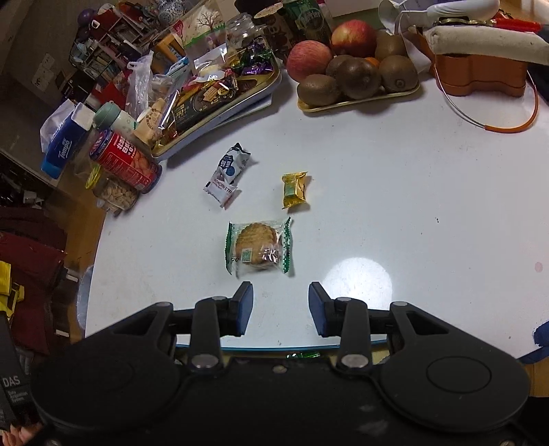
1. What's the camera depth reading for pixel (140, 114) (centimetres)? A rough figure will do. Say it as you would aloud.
Fifty-six centimetres
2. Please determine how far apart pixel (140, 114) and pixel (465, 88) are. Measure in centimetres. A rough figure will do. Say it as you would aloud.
Seventy-one centimetres
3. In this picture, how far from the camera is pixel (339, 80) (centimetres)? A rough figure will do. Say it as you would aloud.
Twenty-nine centimetres
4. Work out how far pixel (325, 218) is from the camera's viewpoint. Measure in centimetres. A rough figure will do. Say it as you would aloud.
Twenty-eight centimetres
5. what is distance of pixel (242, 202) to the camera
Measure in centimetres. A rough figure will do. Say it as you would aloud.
Thirty-five centimetres
